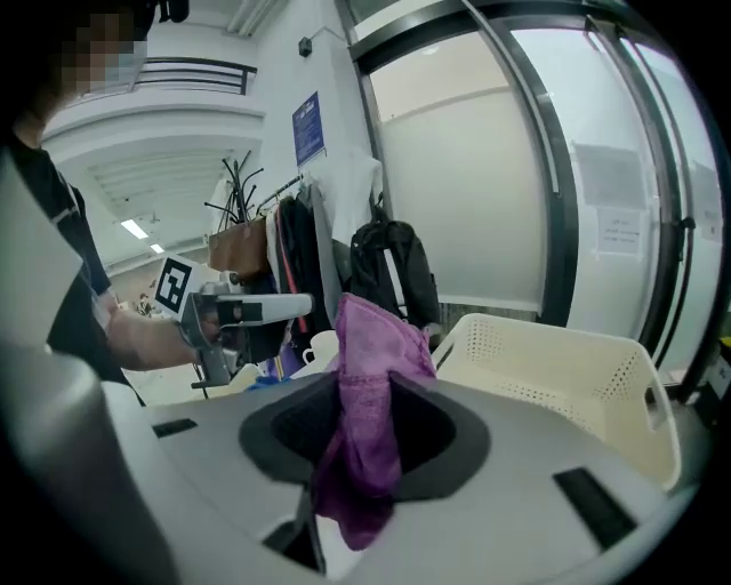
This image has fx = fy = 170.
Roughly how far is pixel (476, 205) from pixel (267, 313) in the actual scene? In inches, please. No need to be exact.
About 41 in.
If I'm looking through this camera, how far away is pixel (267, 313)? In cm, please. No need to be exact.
I'd say 16 cm.
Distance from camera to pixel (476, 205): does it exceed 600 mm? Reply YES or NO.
YES.
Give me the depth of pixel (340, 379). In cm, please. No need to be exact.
10 cm or so.
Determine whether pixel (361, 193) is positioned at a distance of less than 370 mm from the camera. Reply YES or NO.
NO.
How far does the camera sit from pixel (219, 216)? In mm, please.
780 mm, roughly.
